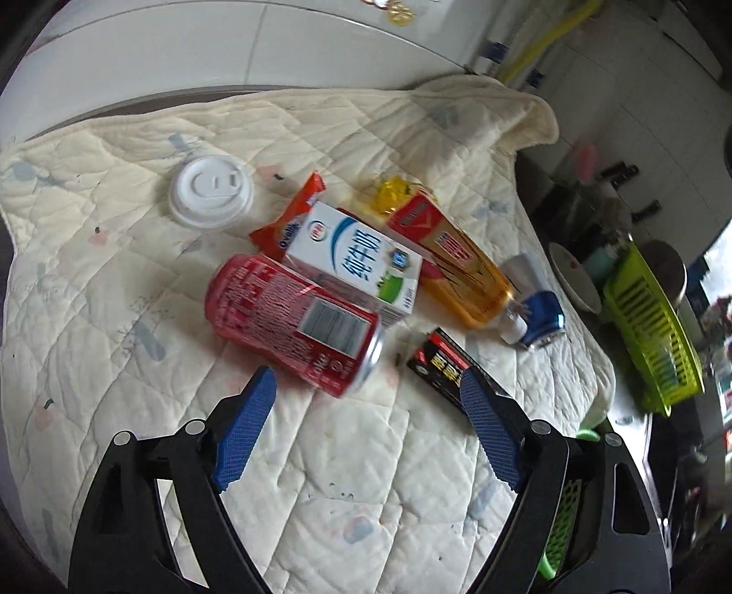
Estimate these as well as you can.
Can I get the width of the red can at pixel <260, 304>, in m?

0.052m.

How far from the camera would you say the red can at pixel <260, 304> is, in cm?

15.4cm.

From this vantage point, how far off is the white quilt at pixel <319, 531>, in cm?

13.6cm.

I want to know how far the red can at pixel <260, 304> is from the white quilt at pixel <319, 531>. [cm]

15.5cm.

